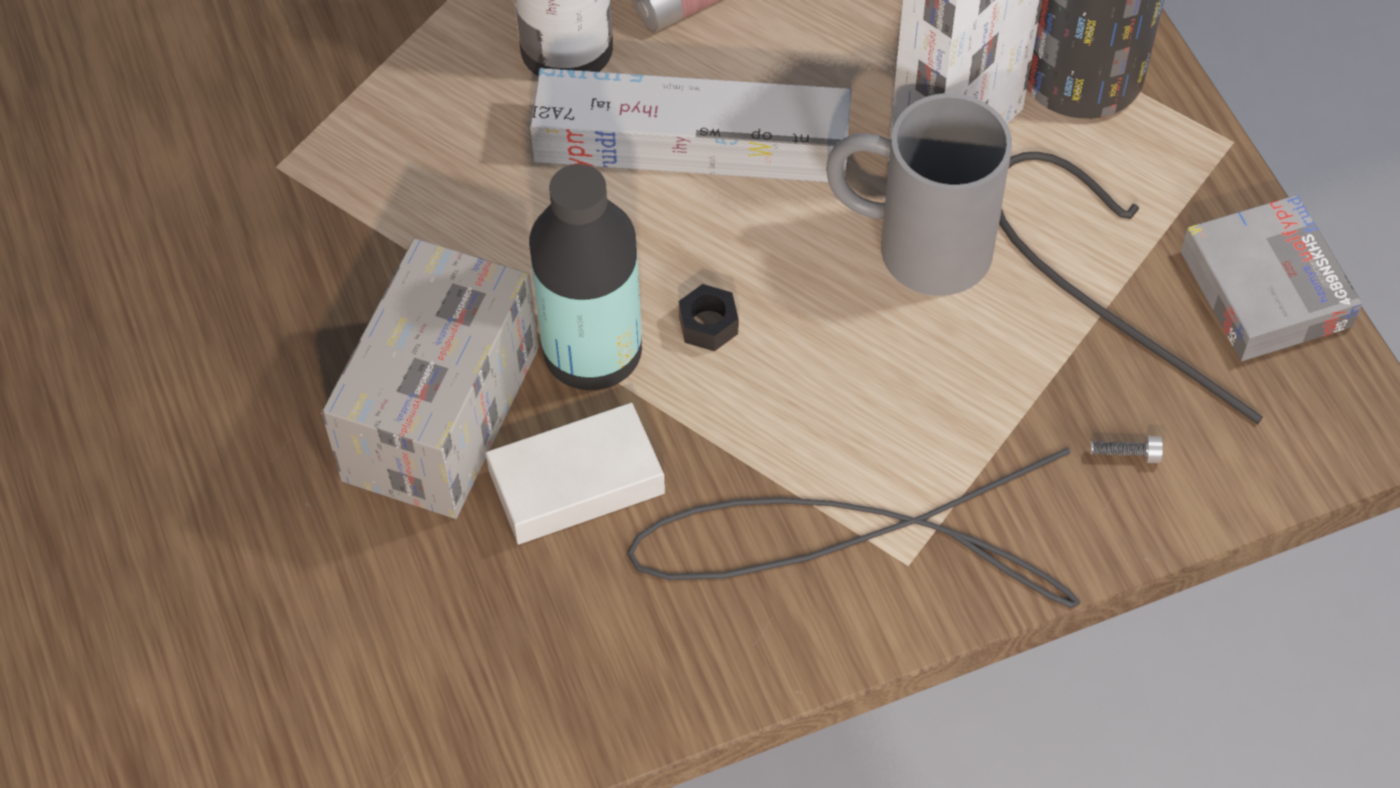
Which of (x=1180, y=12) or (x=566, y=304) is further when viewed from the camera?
(x=1180, y=12)

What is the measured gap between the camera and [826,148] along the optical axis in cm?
137.4

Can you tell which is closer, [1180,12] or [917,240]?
[917,240]

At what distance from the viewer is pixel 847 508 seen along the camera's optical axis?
1.284 m

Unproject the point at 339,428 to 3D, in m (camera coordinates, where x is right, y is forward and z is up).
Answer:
(-0.193, 1.242, -0.019)

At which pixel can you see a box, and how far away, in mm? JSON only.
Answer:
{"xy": [1270, 277], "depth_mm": 1332}

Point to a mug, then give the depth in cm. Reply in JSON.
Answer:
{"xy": [925, 213], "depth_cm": 129.4}

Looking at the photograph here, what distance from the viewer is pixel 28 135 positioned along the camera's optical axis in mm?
1428

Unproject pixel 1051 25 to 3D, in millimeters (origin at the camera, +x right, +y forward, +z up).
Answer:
(207, 1365, 217)

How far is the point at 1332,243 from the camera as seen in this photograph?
8.045ft

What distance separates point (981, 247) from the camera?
4.365 feet

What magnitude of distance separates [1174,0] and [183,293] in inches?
61.70

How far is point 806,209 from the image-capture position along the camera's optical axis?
1.393m

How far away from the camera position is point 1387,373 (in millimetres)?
1329

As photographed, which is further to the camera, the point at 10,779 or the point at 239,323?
the point at 239,323

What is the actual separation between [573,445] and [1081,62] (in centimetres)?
38.4

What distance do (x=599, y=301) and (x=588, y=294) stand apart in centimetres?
1.0

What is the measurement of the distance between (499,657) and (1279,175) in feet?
4.934

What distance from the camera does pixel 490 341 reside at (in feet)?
4.115
